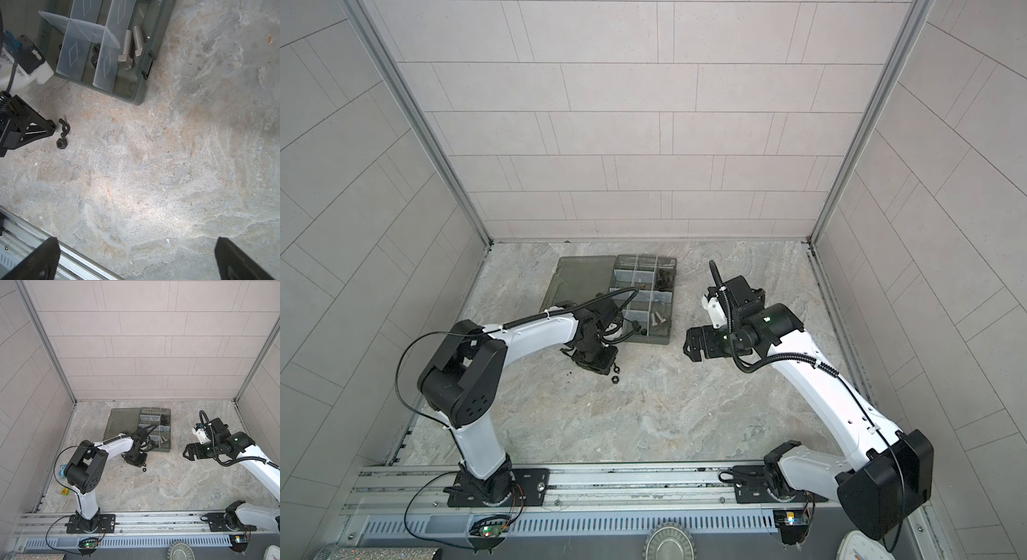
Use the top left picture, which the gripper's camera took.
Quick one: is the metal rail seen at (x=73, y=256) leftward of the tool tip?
Yes
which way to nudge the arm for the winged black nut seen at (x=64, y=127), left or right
Left
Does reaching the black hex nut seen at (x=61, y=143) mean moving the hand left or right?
Left
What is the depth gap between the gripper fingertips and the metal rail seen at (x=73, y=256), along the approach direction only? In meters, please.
Approx. 0.148 meters
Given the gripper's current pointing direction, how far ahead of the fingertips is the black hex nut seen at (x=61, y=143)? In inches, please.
Approx. 9.3 inches
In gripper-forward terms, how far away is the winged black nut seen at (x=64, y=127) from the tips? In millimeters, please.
Approx. 248 millimeters
